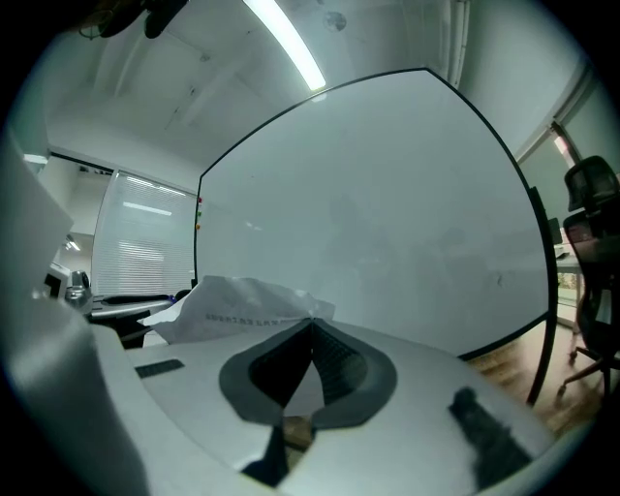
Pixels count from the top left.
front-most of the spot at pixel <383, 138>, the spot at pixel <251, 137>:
the spot at pixel <383, 138>
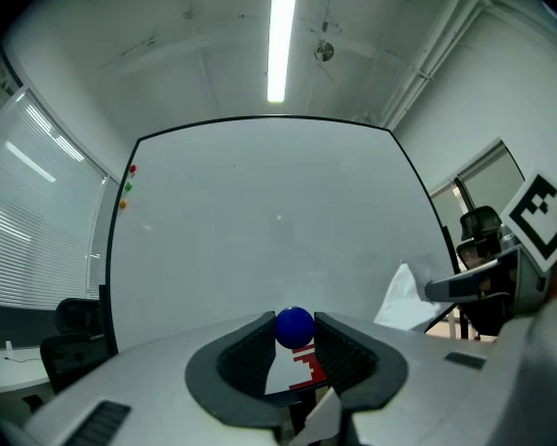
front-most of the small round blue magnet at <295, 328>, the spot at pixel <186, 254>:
the small round blue magnet at <295, 328>
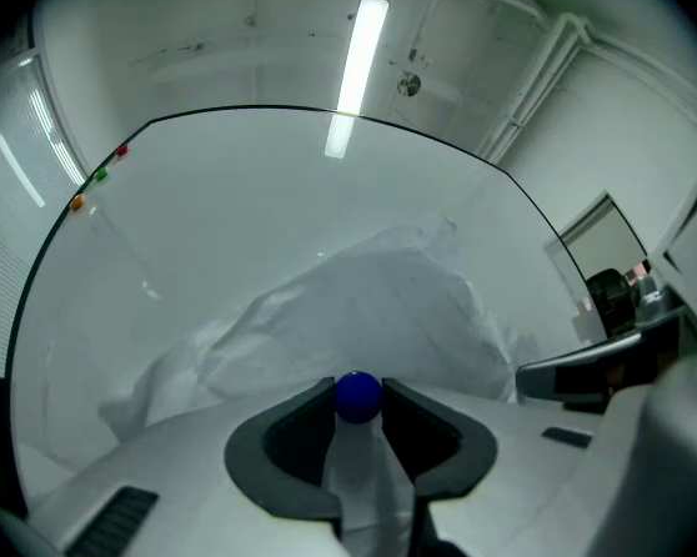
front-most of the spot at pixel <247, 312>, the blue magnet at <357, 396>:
the blue magnet at <357, 396>
